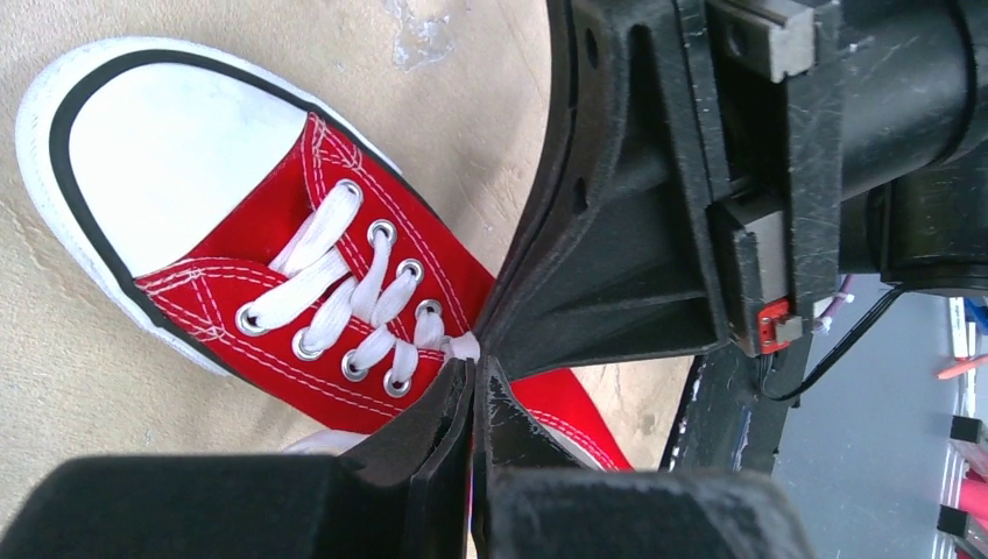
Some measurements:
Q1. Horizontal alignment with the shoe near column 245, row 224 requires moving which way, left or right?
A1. I'm going with left.

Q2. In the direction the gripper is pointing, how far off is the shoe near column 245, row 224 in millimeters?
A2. About 23 millimeters, forward only.

